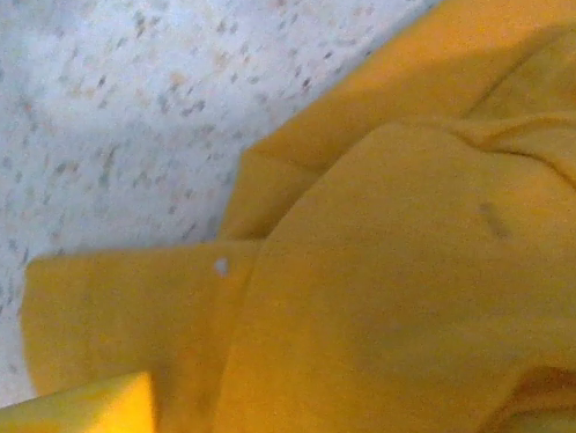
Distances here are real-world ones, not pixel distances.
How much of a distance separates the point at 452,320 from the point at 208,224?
7.0 centimetres

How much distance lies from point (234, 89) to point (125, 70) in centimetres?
3.0

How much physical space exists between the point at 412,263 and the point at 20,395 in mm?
105

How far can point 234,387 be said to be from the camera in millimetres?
87

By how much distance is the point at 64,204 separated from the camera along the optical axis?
121 millimetres

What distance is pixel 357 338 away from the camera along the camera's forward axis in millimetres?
80

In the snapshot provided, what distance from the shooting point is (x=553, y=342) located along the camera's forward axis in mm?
68

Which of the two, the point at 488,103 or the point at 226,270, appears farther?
the point at 488,103

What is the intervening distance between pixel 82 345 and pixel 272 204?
0.185ft

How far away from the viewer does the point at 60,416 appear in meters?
0.07

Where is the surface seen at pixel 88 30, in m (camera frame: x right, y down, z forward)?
(-0.054, -0.051, 0.125)

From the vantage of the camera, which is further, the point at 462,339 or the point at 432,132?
the point at 432,132

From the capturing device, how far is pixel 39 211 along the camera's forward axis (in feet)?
0.39

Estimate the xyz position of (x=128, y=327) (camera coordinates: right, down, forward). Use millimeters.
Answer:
(-36, 25, 101)

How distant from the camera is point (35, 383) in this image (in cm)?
10.9

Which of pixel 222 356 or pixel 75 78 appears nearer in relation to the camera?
pixel 222 356

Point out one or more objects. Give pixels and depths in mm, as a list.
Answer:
- t-shirt [415,303]: 80 mm

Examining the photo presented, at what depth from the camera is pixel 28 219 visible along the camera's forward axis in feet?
0.39
